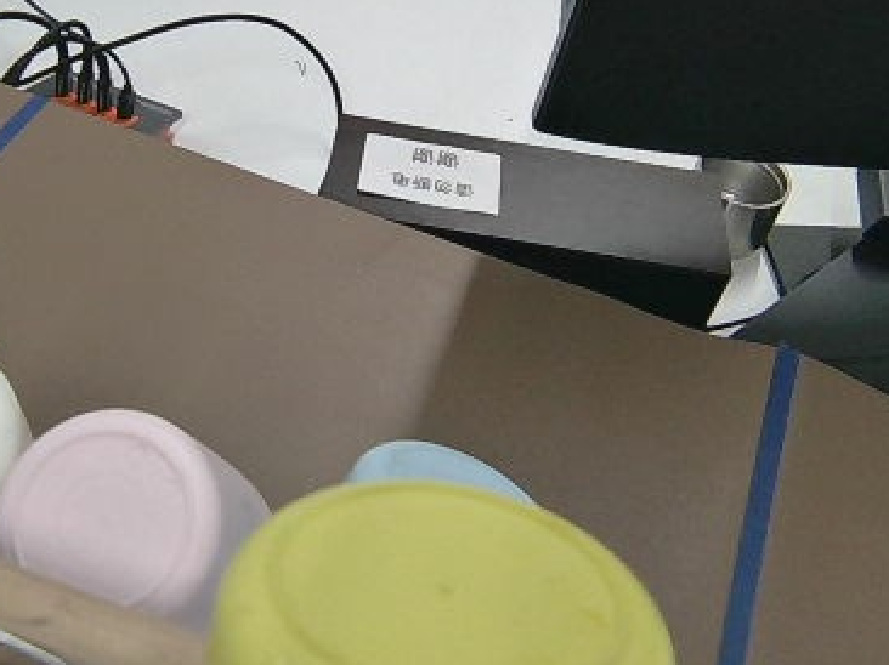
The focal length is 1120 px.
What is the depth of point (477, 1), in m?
0.879
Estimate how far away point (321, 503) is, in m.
0.136
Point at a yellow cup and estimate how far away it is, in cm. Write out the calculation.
Position in the image: (418, 634)
Opposite edges: (212, 634), (666, 634)
Size in pixels = 666 - 212 = 454 px
Real size: about 4.9 cm
Depth = focal length * real size / size in pixels = 1120 * 4.9 / 454 = 12.1 cm
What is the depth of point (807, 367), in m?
0.515
